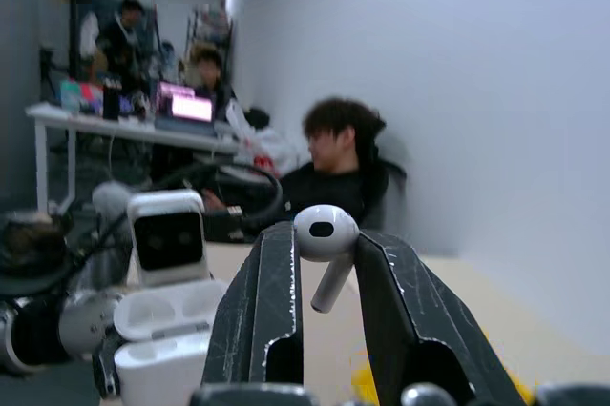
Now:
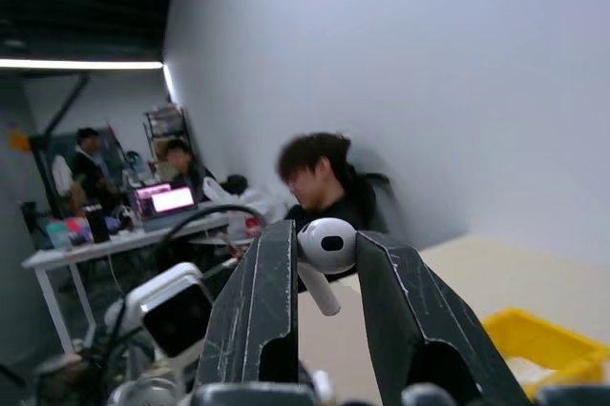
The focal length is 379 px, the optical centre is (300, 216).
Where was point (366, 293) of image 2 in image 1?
on the gripper
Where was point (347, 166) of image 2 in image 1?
[372, 146]
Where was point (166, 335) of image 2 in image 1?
moved
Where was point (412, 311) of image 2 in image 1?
on the gripper
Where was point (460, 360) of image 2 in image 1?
on the gripper
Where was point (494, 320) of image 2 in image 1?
hidden
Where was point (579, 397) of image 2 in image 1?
on the gripper
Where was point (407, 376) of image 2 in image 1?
on the gripper
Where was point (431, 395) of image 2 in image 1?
on the gripper
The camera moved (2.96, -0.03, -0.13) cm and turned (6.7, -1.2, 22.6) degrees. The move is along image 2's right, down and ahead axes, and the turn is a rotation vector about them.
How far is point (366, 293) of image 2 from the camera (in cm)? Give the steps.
Match in image 1: it moves with the camera, so can't triangulate
Estimated depth ≈ 9.3 cm
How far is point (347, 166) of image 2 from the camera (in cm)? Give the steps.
Match in image 1: (372, 146)
Lens distortion: small
With the camera's turn undone = (372, 146) rotated by (-6.7, 1.2, -22.6) degrees = (355, 166)
Parallax in x = 355 - 347 = 8 px, too small to triangulate
Estimated depth ≈ 126.2 cm
